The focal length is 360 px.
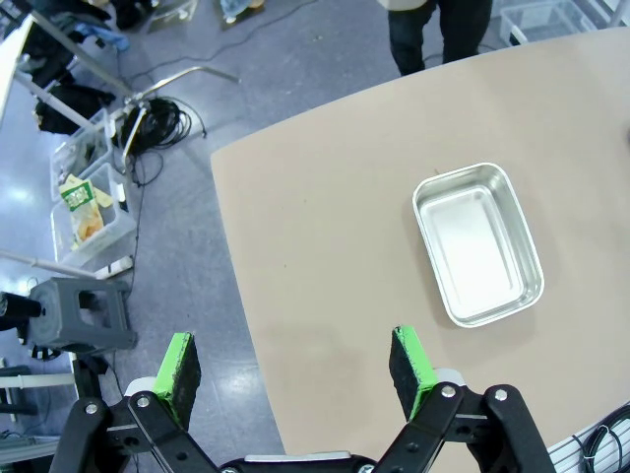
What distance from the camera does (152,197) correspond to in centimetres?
160.3

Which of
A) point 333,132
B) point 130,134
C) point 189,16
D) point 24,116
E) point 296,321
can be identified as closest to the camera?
point 296,321

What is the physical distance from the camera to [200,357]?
1.385 metres

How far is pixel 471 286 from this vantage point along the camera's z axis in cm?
42.8

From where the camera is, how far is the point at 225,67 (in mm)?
1651

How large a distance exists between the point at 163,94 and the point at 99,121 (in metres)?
0.391

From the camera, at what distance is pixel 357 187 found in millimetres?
490

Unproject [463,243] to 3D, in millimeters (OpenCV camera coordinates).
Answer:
(194, 3, 441)

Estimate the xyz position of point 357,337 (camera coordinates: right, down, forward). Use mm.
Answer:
(55, 124, 449)

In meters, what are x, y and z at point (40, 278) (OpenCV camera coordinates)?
(-1.722, 0.230, 1.769)

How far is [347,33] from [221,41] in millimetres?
694

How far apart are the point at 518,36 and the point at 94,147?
2109mm

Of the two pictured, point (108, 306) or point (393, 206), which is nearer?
point (393, 206)

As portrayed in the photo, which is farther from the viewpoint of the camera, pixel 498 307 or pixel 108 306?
pixel 108 306

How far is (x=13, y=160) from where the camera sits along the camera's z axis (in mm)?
2103

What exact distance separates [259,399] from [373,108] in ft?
3.820

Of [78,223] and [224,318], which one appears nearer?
[224,318]

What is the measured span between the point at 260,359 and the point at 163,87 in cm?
178.1

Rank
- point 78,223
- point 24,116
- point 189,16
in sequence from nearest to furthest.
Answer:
point 78,223 → point 189,16 → point 24,116

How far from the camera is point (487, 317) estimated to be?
41.1 cm

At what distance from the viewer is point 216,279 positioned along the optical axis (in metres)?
1.441

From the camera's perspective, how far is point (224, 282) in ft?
4.683

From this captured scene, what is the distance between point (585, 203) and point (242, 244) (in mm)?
508
